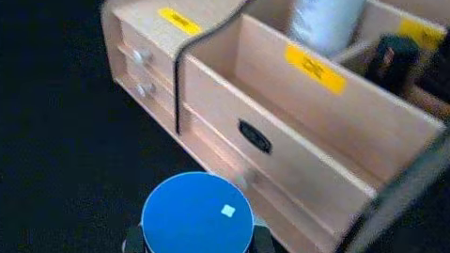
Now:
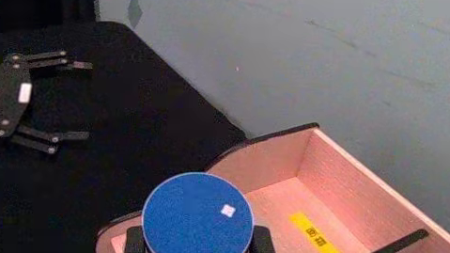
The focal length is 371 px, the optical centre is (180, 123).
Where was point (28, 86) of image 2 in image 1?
out of view
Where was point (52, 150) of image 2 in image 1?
out of view
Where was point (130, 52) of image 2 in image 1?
out of view
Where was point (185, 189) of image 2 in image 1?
on the gripper
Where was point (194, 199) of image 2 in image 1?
moved
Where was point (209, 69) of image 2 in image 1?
out of view
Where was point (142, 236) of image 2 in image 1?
on the gripper
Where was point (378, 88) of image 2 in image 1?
out of view
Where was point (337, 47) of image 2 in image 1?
out of view
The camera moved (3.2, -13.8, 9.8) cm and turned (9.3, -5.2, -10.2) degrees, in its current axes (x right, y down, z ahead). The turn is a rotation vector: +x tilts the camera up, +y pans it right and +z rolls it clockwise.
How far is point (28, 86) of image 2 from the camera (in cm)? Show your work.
Match in image 1: out of view, so can't triangulate
Estimated depth ≈ 31.9 cm
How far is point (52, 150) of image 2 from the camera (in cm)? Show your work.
Match in image 1: out of view, so can't triangulate
Estimated depth ≈ 29.6 cm
